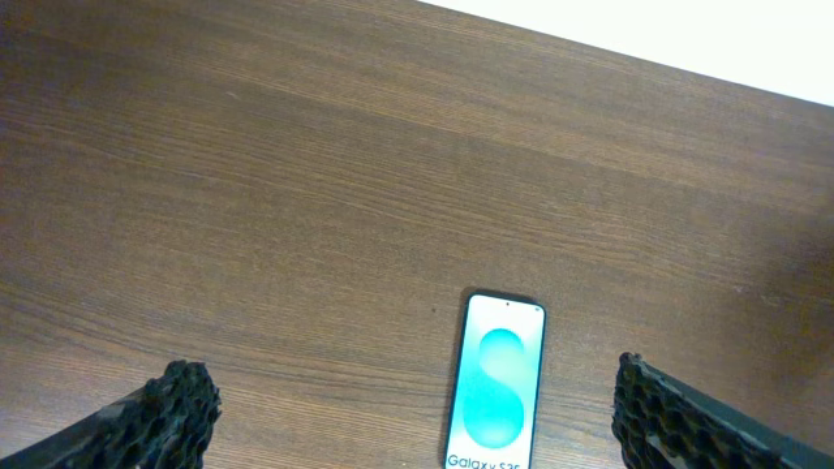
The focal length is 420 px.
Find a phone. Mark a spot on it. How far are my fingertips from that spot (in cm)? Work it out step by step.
Where the fingertips would meet: at (413, 384), depth ≈ 9.5 cm
Phone: at (502, 340), depth ≈ 38.6 cm
Ahead = object depth − fingertip depth = 38.6 − 9.5 = 29.1 cm
Right of the fingertips ≈ 7.8 cm
Down from the fingertips ≈ 6.3 cm
Straight-line distance = √(ahead² + right² + down²) = √(29.1² + 7.8² + 6.3²) = 30.8 cm
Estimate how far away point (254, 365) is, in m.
0.36
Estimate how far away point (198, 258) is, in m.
0.38
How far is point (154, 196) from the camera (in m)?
0.39
